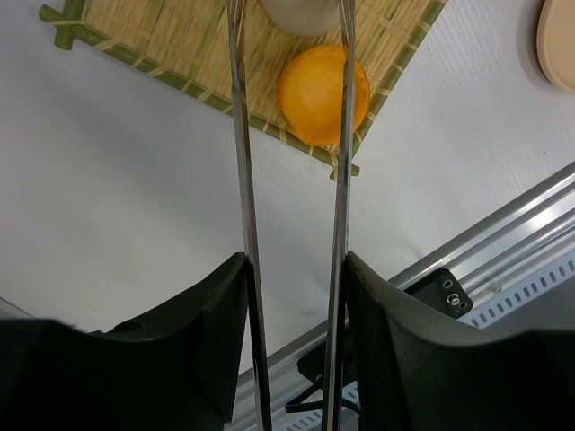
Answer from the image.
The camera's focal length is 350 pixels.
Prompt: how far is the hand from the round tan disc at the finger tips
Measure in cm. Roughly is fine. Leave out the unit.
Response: 27

